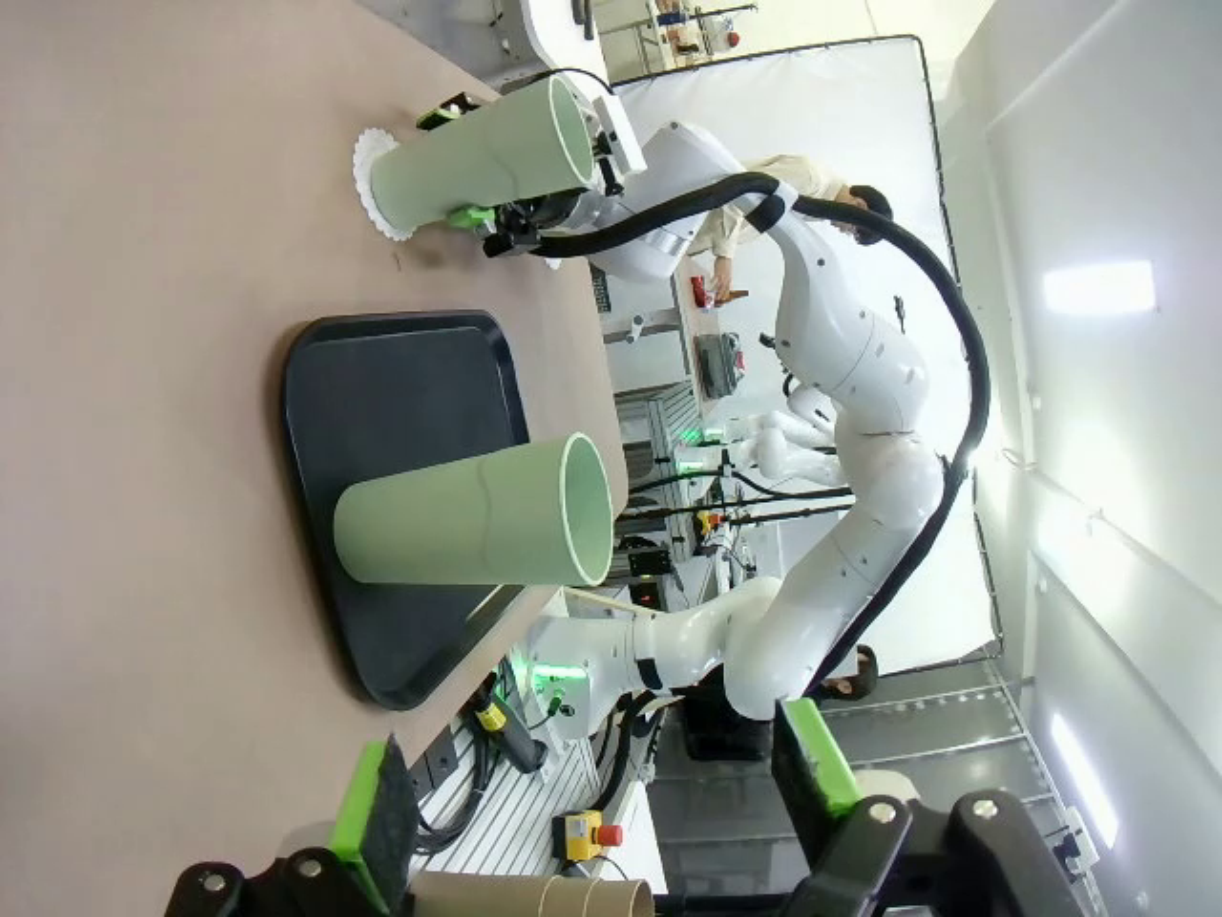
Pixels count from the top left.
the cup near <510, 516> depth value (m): 0.353
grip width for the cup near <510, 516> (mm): 70
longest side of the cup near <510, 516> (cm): 16.8
